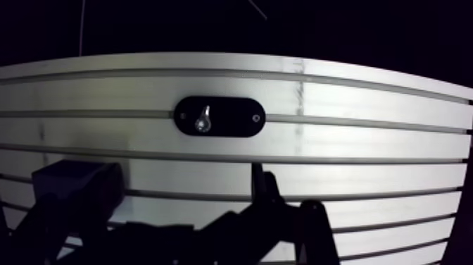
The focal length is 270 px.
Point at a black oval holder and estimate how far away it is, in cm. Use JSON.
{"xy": [237, 115], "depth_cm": 30.2}
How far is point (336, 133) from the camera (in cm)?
32.0
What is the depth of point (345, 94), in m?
0.313
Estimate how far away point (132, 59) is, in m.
0.300
